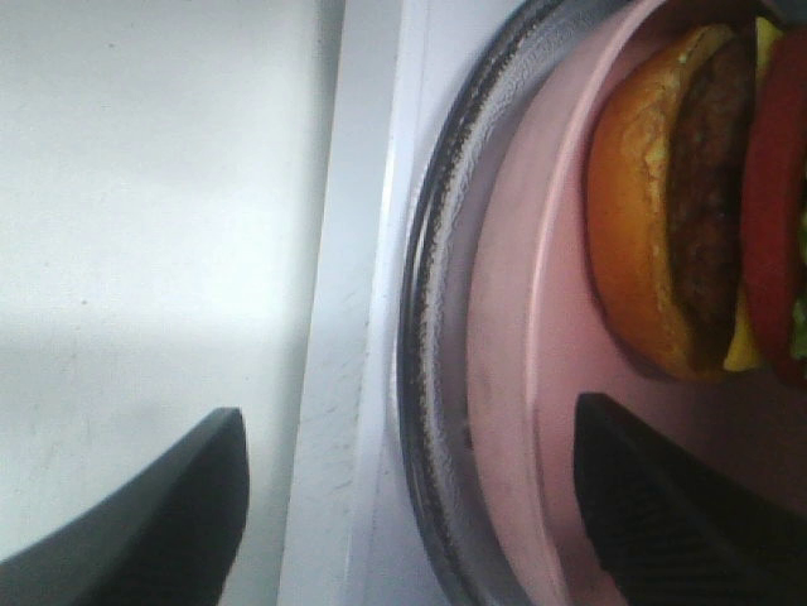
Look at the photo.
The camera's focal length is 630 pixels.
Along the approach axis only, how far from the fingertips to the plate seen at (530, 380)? About 1.6 centimeters.
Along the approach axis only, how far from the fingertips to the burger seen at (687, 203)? About 6.3 centimeters.
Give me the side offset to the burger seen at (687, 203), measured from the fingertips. Right by 7.7 centimeters.
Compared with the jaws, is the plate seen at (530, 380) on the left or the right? Right.
